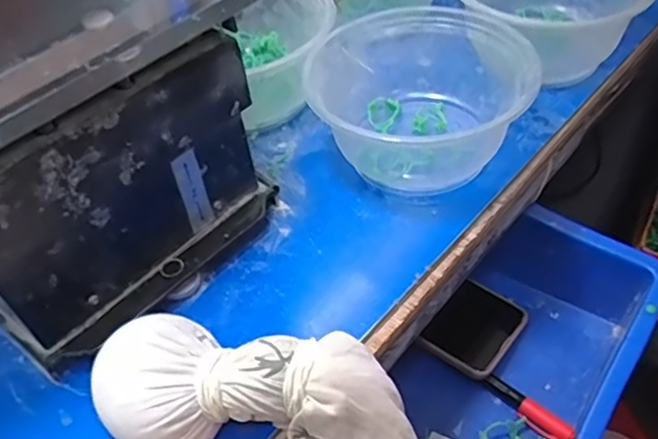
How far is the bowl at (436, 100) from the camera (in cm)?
38.3
